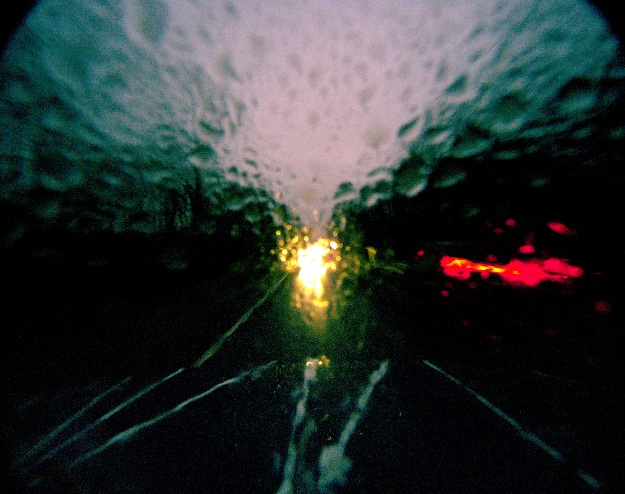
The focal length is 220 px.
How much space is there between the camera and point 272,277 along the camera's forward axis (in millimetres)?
13757

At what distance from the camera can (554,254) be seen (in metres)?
2.74

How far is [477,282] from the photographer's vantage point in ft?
12.0

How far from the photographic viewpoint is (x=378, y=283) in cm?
1000

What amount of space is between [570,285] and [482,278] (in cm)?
109

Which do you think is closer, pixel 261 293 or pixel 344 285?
pixel 261 293

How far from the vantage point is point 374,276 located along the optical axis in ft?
40.3

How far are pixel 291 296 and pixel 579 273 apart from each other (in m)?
6.59

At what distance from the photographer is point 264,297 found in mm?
7840

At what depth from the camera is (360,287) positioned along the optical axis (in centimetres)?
902

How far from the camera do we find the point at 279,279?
12310 millimetres

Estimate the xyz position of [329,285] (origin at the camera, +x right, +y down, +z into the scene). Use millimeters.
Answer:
(678, 1586, 9682)

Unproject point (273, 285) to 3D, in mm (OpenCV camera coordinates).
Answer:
(-1902, 1703, 10403)

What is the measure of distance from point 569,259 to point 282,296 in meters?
6.76

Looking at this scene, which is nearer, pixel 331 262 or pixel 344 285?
pixel 344 285

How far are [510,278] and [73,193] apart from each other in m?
14.5

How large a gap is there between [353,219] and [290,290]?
70.5 m

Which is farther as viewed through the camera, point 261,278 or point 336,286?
point 261,278

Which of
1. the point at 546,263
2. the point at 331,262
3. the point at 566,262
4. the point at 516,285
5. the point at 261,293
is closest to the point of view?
the point at 566,262

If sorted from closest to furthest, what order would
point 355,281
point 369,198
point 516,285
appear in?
point 516,285 < point 355,281 < point 369,198

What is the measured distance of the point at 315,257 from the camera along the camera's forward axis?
106ft

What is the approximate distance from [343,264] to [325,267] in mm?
3368

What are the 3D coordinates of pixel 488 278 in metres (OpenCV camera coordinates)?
(2.71, 0.45, 3.40)
